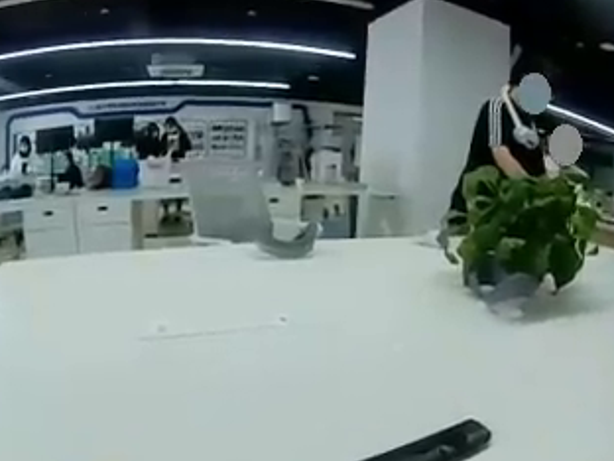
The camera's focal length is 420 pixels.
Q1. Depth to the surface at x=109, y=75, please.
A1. 498.7 centimetres

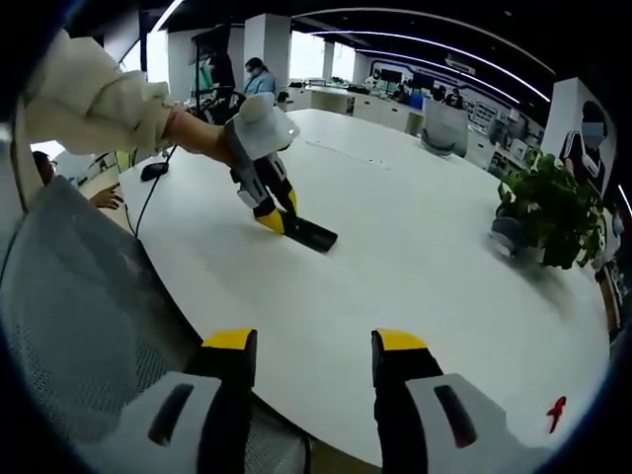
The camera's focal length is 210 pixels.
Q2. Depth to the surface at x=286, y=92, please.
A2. 285.7 centimetres

